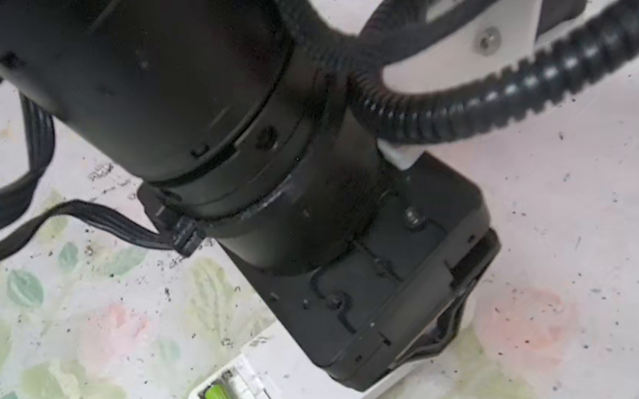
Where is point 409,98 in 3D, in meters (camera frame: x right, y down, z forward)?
(0.019, -0.019, 0.121)

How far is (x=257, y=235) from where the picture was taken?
0.139 metres

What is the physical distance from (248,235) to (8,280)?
0.818 feet

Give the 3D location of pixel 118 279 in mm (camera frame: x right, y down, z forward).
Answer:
(-124, 46, 300)

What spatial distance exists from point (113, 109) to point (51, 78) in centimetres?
1.2

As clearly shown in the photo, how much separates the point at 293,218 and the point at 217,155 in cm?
2.9

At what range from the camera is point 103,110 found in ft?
0.332

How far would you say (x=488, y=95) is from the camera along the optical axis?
0.357 feet

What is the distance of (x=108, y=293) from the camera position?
0.295m

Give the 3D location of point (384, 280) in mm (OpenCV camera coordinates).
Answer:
(18, 23, 151)

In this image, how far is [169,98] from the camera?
0.104 meters

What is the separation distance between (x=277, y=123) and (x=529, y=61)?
0.167 ft

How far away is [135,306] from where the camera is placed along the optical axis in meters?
0.287

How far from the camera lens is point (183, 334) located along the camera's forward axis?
10.76 inches

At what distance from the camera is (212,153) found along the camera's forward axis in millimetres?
116

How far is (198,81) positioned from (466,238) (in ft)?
0.281

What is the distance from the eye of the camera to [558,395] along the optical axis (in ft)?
0.782
